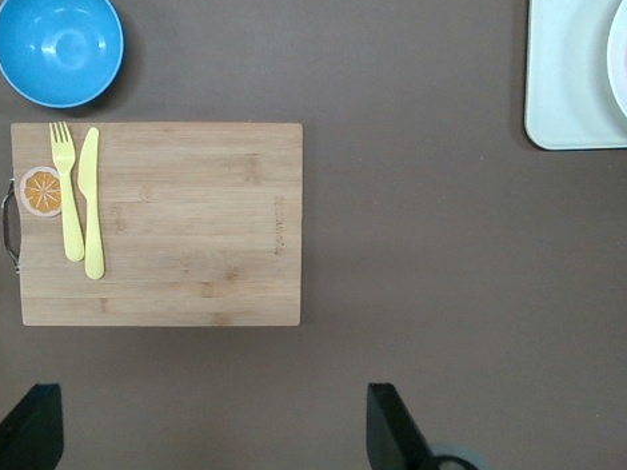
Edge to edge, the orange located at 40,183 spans 0.045 m.
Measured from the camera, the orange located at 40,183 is 0.582 m away.
